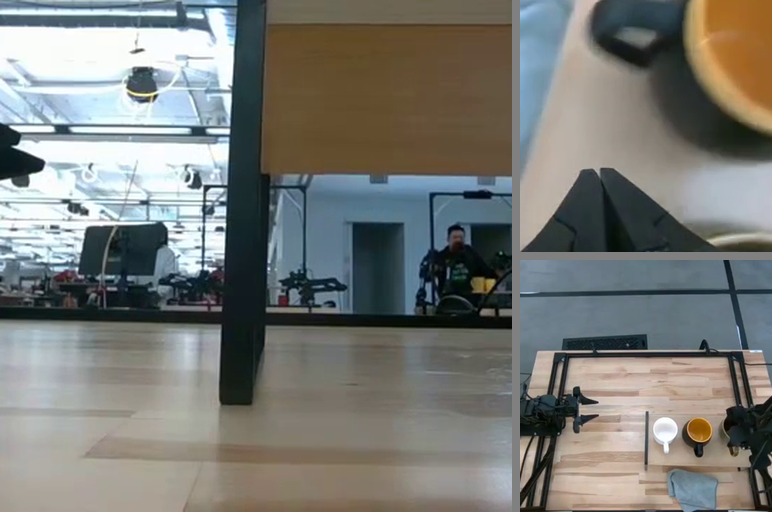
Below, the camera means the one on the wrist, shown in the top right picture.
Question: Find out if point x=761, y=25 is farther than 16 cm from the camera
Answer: yes

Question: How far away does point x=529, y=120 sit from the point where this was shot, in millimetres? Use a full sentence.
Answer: Point x=529, y=120 is at a depth of 366 mm.

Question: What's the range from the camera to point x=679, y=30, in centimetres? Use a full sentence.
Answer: Relative to the camera, point x=679, y=30 sits at a depth of 16.8 cm.

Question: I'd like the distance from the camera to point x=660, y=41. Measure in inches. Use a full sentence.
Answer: From the lens, point x=660, y=41 is about 7.1 in away.

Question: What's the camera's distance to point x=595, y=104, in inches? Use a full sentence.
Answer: From the lens, point x=595, y=104 is about 10.0 in away.

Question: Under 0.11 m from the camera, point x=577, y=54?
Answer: no

